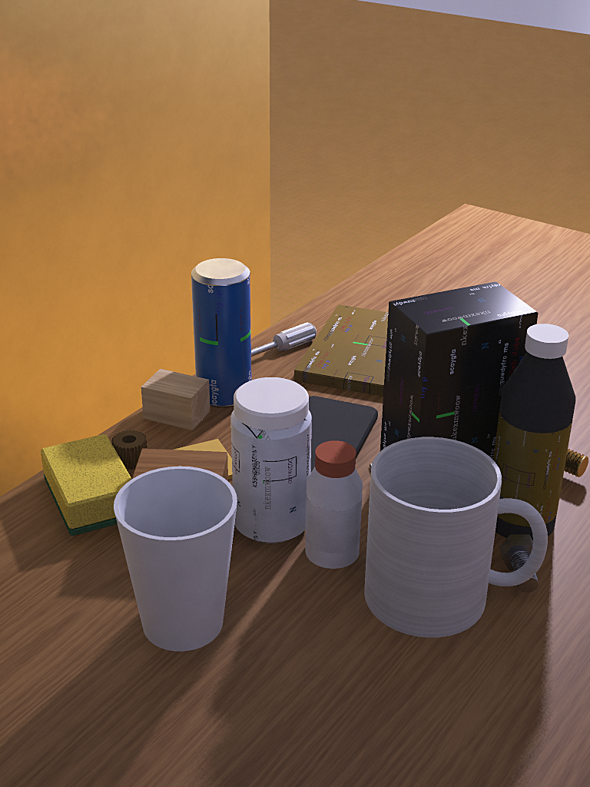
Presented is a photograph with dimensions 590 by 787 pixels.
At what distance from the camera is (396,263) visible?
1310 millimetres

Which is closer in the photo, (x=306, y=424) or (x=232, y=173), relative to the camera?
(x=306, y=424)

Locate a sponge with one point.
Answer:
(84,482)

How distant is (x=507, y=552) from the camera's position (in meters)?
0.814

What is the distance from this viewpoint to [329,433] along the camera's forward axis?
96.9 centimetres

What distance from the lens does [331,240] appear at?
2982mm

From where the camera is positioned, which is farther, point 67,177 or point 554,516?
point 67,177

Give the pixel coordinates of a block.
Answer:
[176,399]

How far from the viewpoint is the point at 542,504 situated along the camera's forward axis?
83.6 cm

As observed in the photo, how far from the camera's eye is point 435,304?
0.826m

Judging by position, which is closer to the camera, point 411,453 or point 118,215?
point 411,453

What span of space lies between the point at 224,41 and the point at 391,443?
32.50 inches

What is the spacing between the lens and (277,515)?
0.827m

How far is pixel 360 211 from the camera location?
316.5 cm

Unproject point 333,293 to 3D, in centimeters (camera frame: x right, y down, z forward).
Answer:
(4.4, -11.5, 123.7)

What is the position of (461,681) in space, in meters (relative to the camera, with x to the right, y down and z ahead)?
(0.112, 0.194, 0.725)

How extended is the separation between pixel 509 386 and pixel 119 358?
814 mm

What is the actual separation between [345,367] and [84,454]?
291 mm

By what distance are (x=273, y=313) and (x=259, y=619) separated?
73.04 inches
